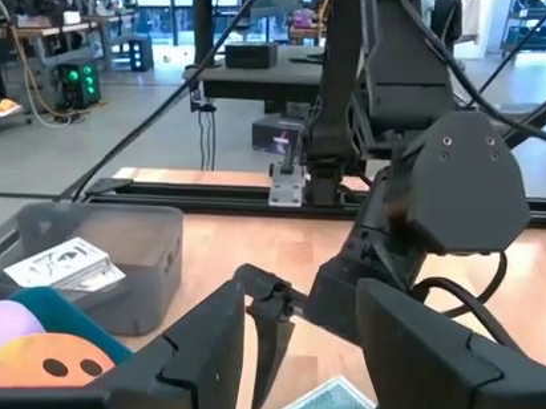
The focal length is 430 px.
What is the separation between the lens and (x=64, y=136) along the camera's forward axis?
145.92 inches

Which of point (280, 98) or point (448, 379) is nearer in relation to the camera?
point (448, 379)

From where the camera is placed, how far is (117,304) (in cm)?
40.7

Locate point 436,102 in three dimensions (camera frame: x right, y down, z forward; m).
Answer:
(0.117, -0.073, 0.314)

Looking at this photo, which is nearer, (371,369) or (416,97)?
(371,369)

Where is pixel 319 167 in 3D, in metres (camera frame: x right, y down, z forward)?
(0.069, -0.054, 0.653)

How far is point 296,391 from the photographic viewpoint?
14.57 inches

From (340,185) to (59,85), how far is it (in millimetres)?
4418

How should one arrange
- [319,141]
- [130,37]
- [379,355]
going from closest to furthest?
[379,355] → [319,141] → [130,37]

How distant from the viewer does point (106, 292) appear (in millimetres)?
399

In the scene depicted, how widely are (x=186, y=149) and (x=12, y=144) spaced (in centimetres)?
150.9

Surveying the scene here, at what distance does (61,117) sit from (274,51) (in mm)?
3729

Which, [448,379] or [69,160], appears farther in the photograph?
[69,160]

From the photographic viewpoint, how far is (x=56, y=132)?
378.3 centimetres

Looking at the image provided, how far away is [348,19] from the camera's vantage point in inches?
20.13

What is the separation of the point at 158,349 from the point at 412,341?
0.043 meters

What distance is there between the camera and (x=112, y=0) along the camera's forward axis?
520.2 cm

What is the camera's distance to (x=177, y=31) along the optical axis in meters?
5.316

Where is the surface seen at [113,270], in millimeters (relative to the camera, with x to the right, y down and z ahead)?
(-177, 73, 469)

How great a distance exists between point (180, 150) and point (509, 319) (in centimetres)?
307.6

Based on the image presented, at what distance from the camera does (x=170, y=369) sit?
0.061 m

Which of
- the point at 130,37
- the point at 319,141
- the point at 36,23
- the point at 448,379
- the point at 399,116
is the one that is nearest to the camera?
the point at 448,379

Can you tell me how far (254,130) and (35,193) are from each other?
5.363 ft
